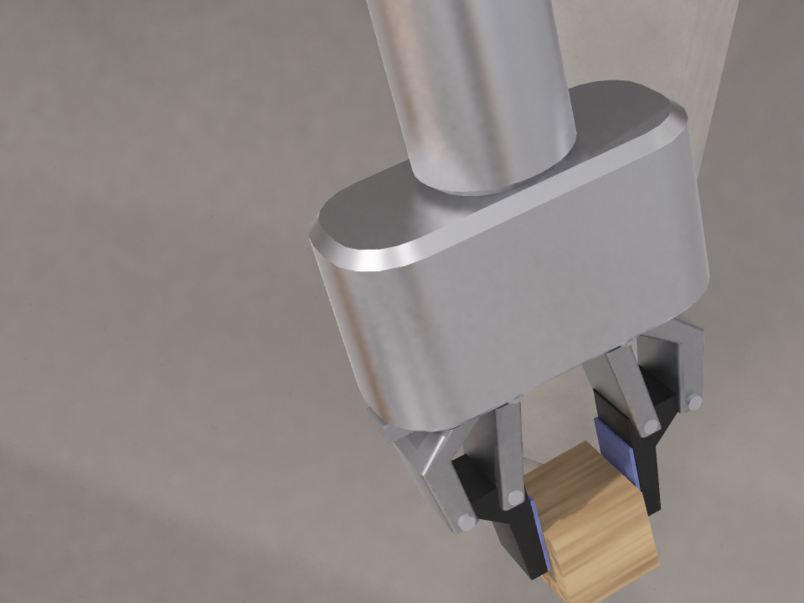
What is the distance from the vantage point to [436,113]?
0.929ft

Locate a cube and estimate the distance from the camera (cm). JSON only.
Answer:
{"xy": [590, 525], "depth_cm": 35.4}

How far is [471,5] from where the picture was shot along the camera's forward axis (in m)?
0.267

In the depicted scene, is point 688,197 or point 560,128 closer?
point 560,128

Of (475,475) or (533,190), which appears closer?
(533,190)

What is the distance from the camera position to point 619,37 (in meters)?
1.256

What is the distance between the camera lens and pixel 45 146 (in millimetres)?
2184

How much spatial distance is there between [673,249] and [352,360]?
85mm

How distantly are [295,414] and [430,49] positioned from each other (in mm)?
1472

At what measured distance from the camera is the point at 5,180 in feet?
6.908

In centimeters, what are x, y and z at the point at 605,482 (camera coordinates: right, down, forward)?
(5.9, 5.2, 36.5)

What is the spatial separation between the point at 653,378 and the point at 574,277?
0.235ft

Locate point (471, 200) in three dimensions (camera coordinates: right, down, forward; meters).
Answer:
(0.016, -0.023, 0.295)

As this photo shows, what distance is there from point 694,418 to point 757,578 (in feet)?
0.889

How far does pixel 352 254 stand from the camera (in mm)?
289

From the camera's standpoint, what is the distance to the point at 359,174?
2.159 metres

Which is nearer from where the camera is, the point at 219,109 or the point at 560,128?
the point at 560,128

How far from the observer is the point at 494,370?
30.7 centimetres
